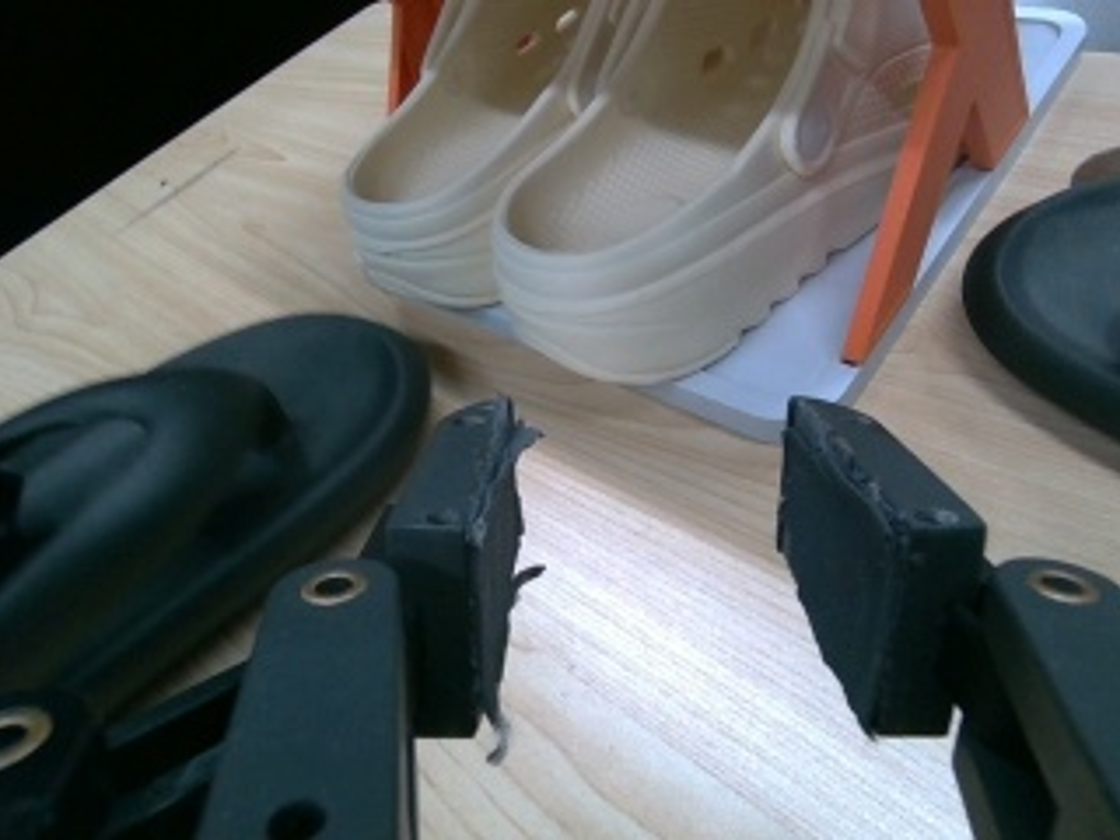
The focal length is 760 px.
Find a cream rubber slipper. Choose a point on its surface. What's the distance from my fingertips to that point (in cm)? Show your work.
Where the fingertips would meet: at (649, 463), depth ≈ 11.2 cm
Cream rubber slipper: at (733, 232), depth ≈ 22.9 cm
Forward = object depth − fingertip depth = 22.9 − 11.2 = 11.7 cm
Right of the fingertips ≈ 3.4 cm
Down from the fingertips ≈ -6.3 cm
Distance = √(forward² + right² + down²) = √(11.7² + 3.4² + (-6.3)²) = 13.7 cm
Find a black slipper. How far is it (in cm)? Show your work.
Position in the image: (180, 481)
Edges: (90, 388), (165, 665)
Size in pixels = √((165 − 90)² + (665 − 388)²) = 287 px
True size ≈ 8.8 cm
Depth = focal length × true size ÷ size in pixels = 760 × 8.8 ÷ 287 = 23.3 cm
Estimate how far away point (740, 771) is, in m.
0.18
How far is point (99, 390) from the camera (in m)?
0.24
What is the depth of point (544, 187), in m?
0.26
